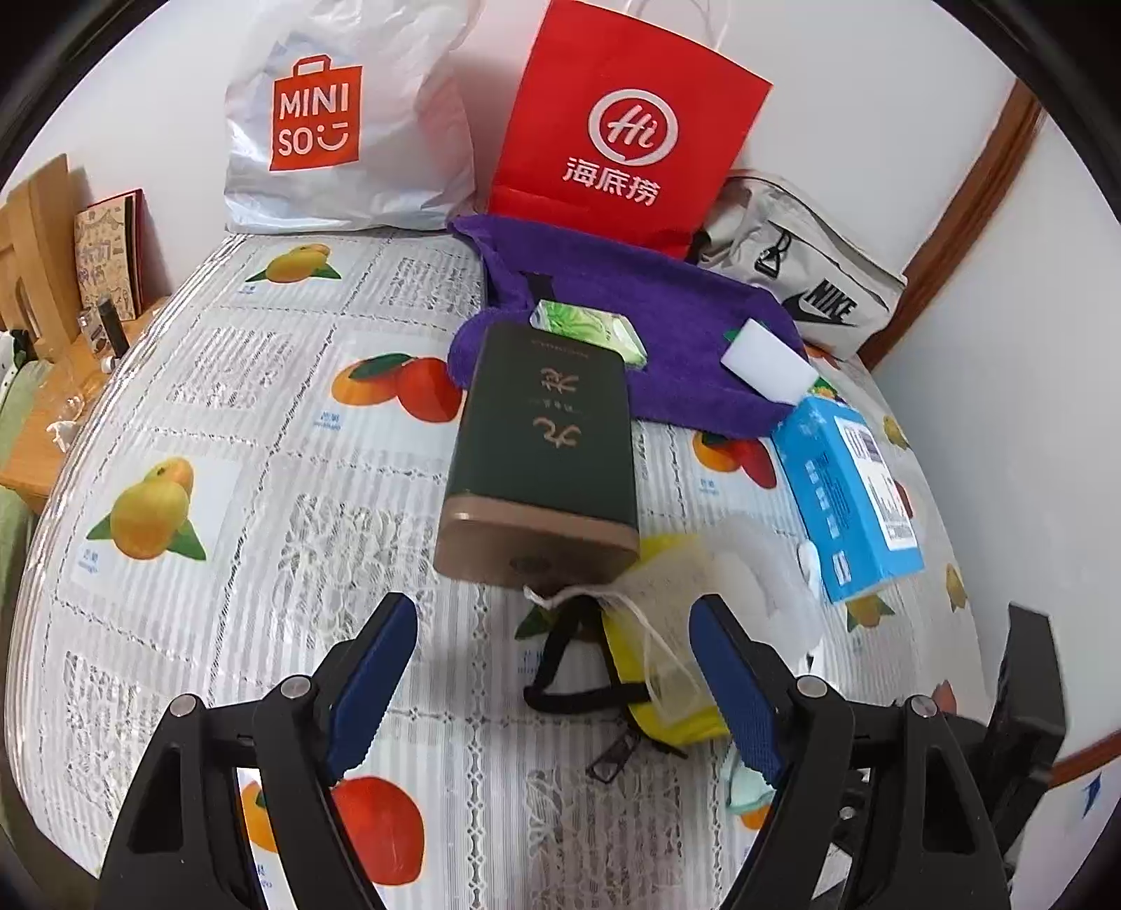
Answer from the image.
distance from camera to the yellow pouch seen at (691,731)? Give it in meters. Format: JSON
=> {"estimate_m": 0.162}
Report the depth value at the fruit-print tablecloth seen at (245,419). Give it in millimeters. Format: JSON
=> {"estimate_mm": 203}
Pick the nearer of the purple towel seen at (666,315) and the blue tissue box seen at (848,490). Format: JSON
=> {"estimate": "blue tissue box"}
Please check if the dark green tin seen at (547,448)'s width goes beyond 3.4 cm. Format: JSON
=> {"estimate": true}
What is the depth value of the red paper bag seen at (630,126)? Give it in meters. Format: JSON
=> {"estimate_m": 0.297}
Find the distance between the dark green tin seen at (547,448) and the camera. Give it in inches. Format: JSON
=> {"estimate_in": 7.0}
